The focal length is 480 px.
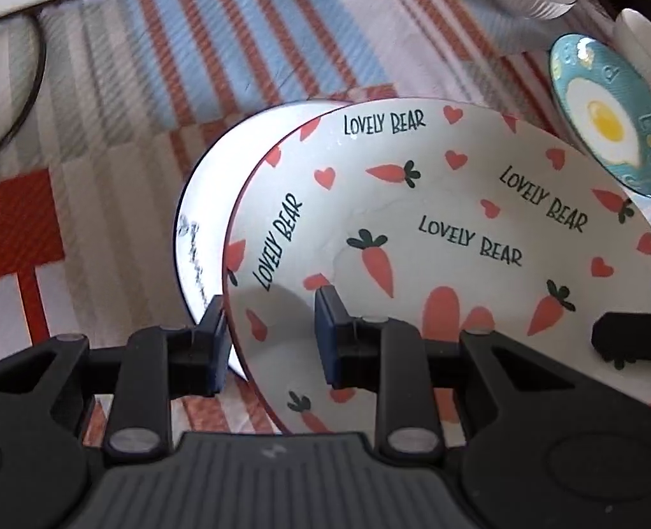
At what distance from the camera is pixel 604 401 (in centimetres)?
7.1

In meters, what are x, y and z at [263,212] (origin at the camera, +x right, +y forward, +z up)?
(-0.022, 0.166, 0.018)

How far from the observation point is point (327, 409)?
148 millimetres

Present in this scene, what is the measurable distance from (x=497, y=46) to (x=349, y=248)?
361 mm

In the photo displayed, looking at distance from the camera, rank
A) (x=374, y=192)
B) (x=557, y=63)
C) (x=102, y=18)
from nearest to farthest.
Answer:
1. (x=374, y=192)
2. (x=102, y=18)
3. (x=557, y=63)

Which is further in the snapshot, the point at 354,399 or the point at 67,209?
the point at 67,209

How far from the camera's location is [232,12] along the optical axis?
354 millimetres

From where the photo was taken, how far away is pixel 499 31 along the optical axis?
1.425 ft

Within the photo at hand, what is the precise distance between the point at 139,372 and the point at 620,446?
82mm

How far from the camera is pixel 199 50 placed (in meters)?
0.34

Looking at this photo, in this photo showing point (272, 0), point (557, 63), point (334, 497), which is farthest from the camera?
point (557, 63)

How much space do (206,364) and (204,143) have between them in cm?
24.5

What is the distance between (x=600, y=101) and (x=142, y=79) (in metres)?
0.46

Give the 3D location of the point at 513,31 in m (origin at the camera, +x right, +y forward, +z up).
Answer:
(0.210, 0.441, 0.240)

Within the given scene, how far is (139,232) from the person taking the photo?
0.29 metres

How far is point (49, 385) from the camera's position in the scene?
0.07 metres

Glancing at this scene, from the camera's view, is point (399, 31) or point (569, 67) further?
point (569, 67)

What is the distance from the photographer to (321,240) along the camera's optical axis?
179 millimetres

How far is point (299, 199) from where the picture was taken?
0.586ft

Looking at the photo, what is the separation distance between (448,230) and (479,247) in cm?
1.6

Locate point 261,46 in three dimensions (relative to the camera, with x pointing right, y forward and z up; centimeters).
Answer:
(-4.9, 35.0, 17.3)

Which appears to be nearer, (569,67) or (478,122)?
(478,122)

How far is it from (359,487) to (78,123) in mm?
322
